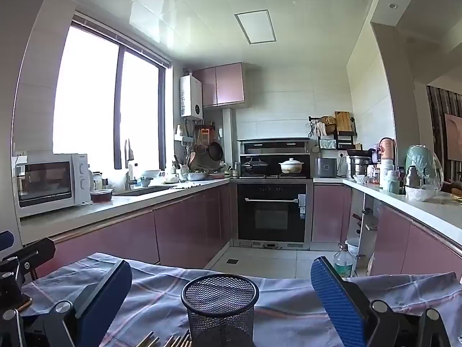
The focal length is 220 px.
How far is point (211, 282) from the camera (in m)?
0.278
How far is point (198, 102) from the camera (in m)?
2.587
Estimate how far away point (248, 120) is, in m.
2.813
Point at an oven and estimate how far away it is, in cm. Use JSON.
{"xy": [273, 208], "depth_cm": 233.5}
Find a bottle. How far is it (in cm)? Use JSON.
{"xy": [343, 261], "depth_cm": 147.5}
